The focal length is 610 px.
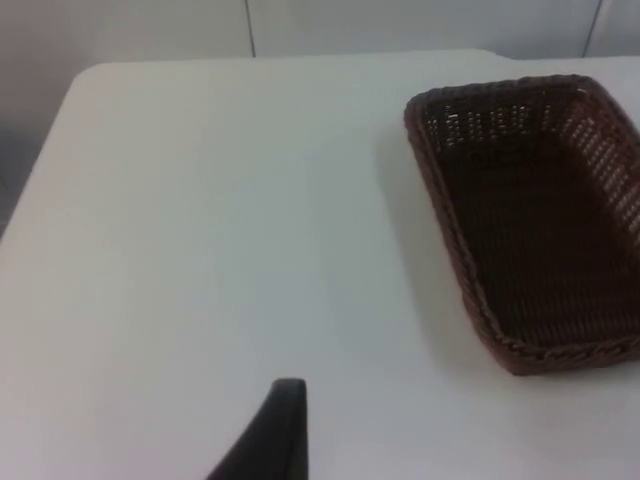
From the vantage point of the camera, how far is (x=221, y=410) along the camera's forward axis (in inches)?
17.81

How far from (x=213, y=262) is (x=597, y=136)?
1.215ft

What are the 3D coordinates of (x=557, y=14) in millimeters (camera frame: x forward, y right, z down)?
(710, 268, -271)

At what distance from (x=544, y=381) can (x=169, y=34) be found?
1.825ft

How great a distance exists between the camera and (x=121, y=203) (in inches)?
23.34

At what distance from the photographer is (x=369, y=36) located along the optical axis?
72.6 cm

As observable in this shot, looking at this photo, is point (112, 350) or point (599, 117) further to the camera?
point (599, 117)

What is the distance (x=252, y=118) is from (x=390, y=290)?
0.271m

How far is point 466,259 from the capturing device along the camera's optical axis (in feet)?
1.511

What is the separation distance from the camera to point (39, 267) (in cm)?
54.5

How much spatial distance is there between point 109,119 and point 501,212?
0.428 m

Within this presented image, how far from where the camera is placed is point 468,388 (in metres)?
0.458

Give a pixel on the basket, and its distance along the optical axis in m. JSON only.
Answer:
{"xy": [530, 215], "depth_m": 0.549}

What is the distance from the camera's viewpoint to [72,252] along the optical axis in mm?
555

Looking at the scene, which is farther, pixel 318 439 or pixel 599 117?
pixel 599 117

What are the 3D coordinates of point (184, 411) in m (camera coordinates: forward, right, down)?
(0.453, -0.103, 0.118)

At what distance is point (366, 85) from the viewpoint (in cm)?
70.1

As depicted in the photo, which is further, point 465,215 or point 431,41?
point 431,41
